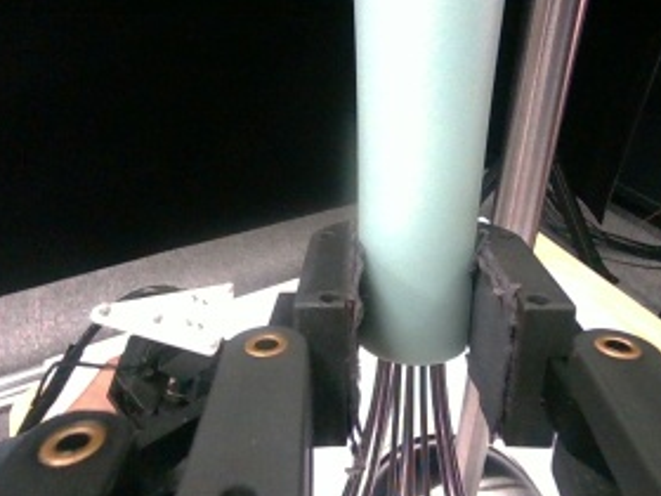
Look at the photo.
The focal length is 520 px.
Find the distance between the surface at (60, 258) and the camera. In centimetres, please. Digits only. 128.2
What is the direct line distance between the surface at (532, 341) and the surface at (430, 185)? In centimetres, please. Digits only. 2.9
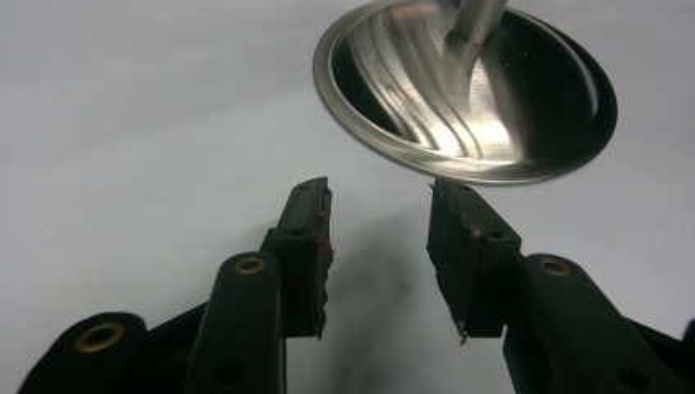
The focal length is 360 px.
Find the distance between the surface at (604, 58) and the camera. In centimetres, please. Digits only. 19.3
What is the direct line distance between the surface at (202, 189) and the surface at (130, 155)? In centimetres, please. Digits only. 3.6
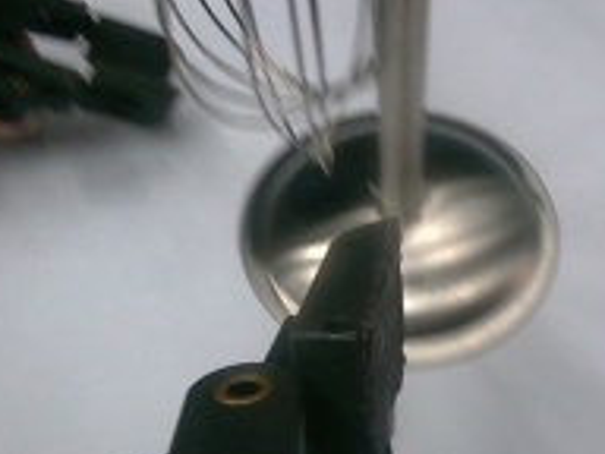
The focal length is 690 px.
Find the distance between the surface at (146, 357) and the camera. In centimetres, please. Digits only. 29.7
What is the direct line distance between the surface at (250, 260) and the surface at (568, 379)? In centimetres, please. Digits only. 14.8
